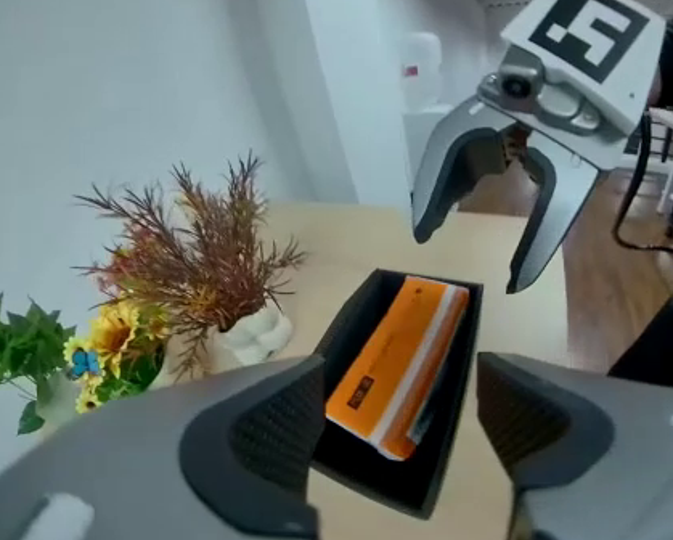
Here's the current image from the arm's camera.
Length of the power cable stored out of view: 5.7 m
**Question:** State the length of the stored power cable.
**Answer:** The stored power cable is 5.7 m long.

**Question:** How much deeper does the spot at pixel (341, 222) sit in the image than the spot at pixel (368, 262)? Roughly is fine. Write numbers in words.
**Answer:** fourteen centimetres

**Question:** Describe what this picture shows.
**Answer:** Seen from between a gripper's dark-tipped jaws, an orange pack with a pale stripe sits in a black tray on a light wooden table, with another gripper above it and decorative plants to the left.

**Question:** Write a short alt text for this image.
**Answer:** Two robotic grippers around a black tray holding an orange pack, with plants on the left.

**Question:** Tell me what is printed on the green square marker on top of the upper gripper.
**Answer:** The square marker on the upper gripper is black and white, not green, and it carries a blocky pattern.

